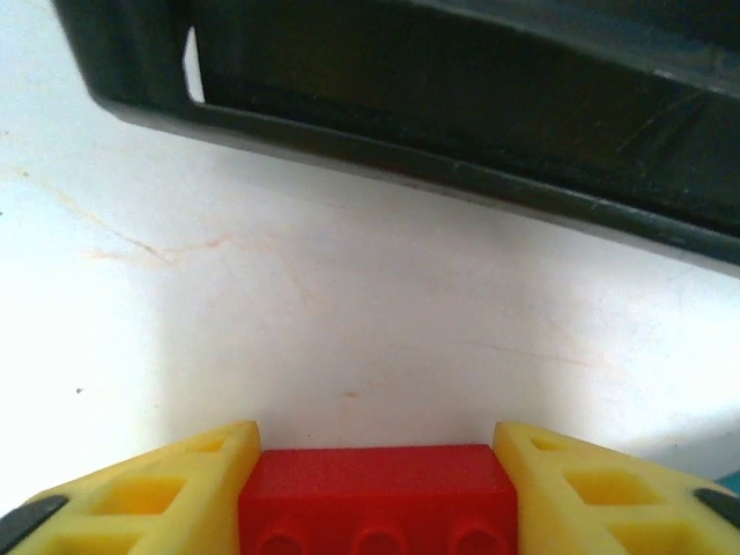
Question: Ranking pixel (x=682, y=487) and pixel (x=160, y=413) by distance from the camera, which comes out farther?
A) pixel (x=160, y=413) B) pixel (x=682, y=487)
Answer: A

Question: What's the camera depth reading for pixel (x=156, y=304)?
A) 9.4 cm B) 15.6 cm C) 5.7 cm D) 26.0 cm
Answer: A

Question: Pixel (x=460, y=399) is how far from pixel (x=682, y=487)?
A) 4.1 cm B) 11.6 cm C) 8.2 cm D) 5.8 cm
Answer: A

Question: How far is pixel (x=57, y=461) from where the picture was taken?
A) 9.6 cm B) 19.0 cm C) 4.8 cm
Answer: A

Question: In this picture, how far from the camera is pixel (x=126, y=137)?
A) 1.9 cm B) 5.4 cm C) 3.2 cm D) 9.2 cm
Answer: D

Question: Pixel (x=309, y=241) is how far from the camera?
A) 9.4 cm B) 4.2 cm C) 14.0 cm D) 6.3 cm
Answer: A

